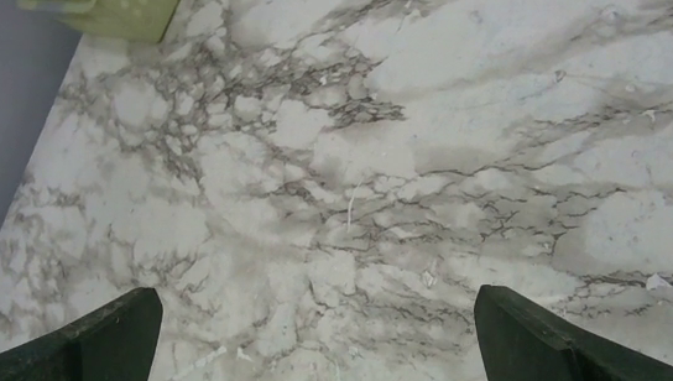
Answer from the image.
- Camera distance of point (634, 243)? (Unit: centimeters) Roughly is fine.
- About 27 centimeters.
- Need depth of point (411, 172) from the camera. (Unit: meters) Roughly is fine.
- About 0.36 meters.
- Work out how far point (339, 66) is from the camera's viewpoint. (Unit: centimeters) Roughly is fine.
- About 43 centimeters.
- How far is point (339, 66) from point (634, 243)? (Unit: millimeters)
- About 255 millimeters.
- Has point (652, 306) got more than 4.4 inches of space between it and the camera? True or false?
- True.
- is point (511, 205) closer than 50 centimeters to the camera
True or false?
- True.
